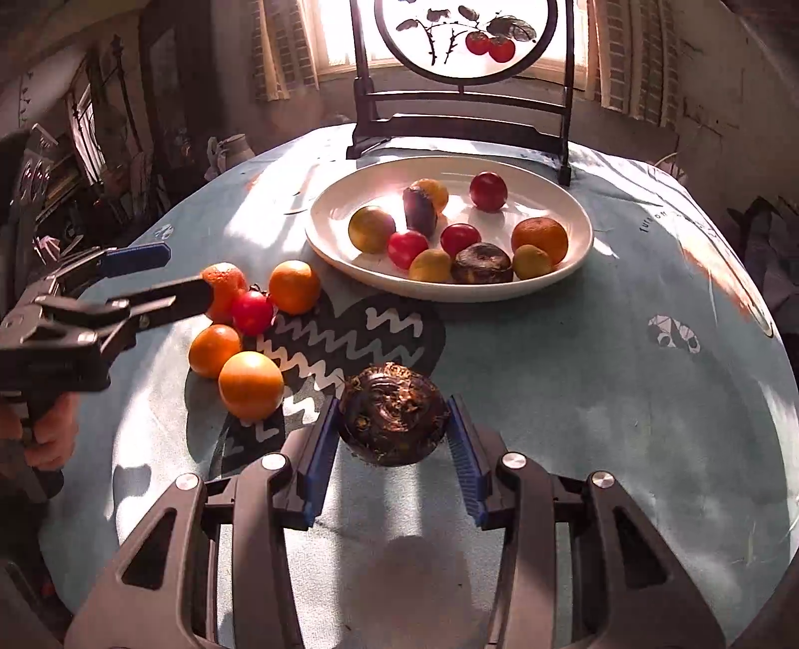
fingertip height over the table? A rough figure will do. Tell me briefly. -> The drop is 3 cm.
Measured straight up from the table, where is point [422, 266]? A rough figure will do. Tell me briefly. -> Its height is 3 cm.
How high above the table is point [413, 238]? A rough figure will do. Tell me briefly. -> It's 3 cm up.
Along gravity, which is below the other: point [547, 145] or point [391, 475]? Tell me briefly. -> It's point [391, 475].
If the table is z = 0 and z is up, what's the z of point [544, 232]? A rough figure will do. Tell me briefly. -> Its height is 4 cm.
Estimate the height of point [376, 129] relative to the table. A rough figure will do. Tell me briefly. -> Its height is 3 cm.
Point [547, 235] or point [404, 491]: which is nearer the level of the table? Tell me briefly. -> Point [404, 491] is lower.
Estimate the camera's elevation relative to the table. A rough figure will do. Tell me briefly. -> It's 15 cm up.
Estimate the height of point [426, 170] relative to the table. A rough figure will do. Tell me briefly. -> It's 2 cm up.
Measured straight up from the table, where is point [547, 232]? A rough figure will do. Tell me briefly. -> It's 4 cm up.
